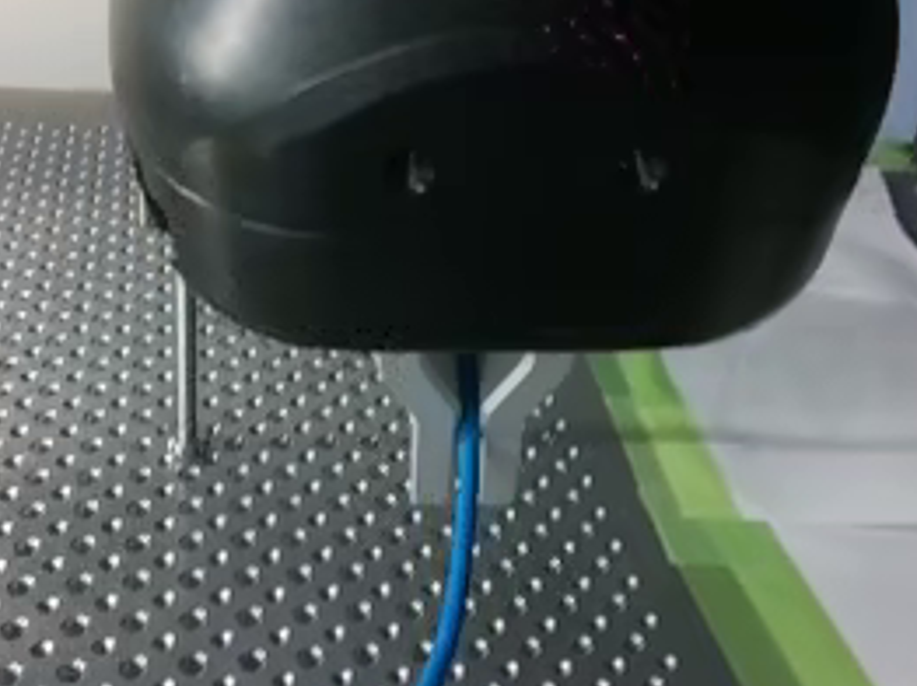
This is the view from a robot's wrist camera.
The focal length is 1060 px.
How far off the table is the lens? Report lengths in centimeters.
29.1 cm
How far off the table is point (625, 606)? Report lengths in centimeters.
0.0 cm
